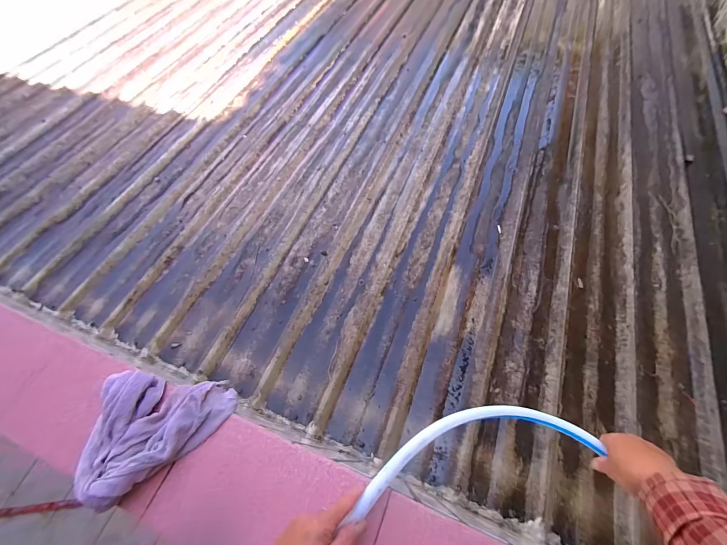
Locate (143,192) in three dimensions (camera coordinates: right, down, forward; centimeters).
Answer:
(-99.8, -36.3, 153.4)

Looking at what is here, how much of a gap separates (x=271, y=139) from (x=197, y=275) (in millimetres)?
827

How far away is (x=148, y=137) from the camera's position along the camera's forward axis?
1727mm

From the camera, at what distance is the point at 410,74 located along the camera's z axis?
195.7 cm

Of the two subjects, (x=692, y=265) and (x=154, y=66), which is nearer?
(x=692, y=265)

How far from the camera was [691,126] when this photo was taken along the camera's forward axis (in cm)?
158.7

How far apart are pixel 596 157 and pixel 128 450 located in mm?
1897

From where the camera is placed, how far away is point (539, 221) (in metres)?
1.361

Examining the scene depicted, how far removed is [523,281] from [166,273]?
1331 millimetres

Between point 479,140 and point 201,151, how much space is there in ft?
4.471

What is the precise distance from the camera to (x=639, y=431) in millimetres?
929

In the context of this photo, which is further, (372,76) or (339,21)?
(339,21)

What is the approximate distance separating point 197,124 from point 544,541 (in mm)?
2178

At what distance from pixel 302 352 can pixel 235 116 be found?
1.399m

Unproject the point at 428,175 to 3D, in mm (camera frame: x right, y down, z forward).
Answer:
(295, -436, 1527)

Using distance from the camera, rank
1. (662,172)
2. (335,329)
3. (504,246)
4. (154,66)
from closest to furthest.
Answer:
(335,329) < (504,246) < (662,172) < (154,66)

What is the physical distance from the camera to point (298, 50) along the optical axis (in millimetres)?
2143

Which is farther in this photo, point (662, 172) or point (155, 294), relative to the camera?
point (662, 172)

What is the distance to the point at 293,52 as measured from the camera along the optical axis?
2140mm

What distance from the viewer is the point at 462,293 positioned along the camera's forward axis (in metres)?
1.205

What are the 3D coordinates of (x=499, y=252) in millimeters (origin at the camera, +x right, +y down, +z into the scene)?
(514, -75, 1280)

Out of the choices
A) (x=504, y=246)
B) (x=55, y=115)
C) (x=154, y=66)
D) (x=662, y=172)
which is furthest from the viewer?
(x=154, y=66)

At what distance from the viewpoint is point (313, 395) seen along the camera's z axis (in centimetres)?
104.2
